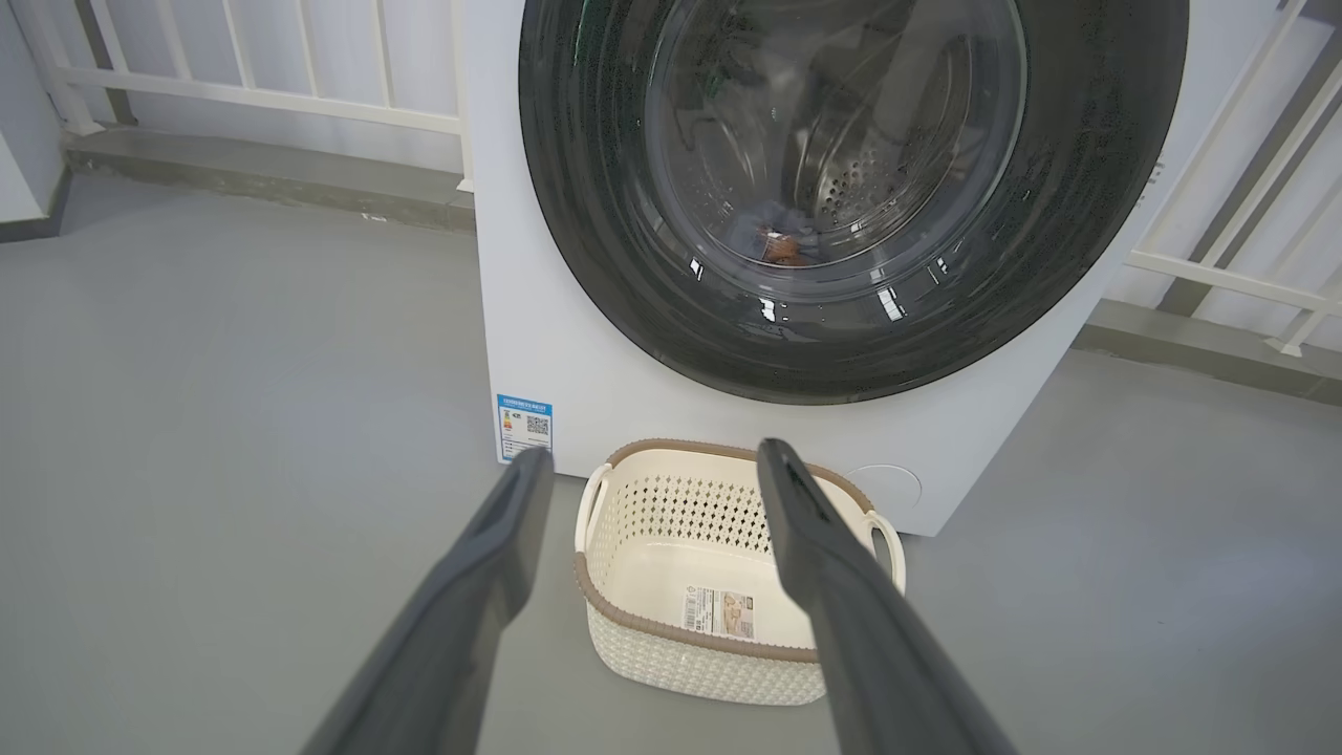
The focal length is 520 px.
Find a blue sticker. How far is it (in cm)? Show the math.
Location: (522, 426)
Endpoints: (498, 427), (553, 427)
Size in the image = 553 - 498 = 55 px
Physical size ≈ 6.8 cm
Distance from the camera = focal length * physical size / size in the image = 520 * 6.8 / 55 = 64.3 cm
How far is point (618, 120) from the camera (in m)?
0.416
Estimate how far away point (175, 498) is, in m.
0.567
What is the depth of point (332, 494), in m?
0.605
